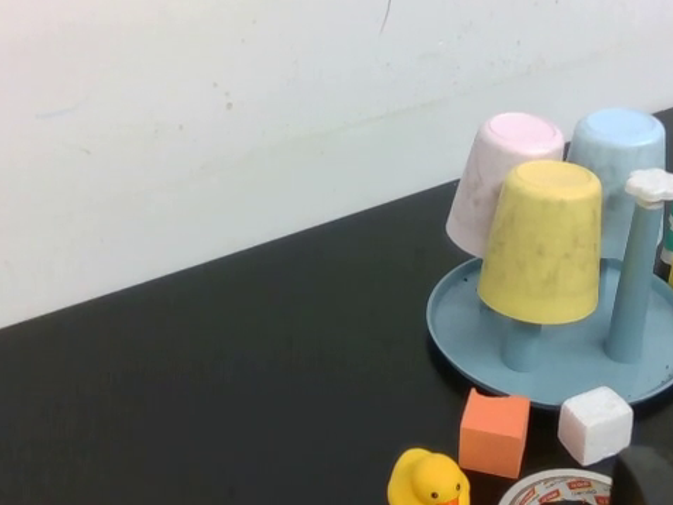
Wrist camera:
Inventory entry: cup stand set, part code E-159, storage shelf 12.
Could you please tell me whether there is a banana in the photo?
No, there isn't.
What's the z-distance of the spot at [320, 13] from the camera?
0.702m.
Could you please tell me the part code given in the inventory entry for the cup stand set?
The part code is E-159.
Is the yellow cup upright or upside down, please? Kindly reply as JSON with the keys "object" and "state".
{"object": "yellow cup", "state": "upside down"}
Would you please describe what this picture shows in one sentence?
Pink, yellow and blue cups hang upside down on a blue stand on a dark surface beside a pale wall, with a yellow rubber duck, an orange block, a white block and part of a round roll-like object in front.
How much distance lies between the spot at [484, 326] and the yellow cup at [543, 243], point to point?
0.145m.
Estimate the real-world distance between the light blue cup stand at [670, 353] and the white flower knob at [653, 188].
0.150m.
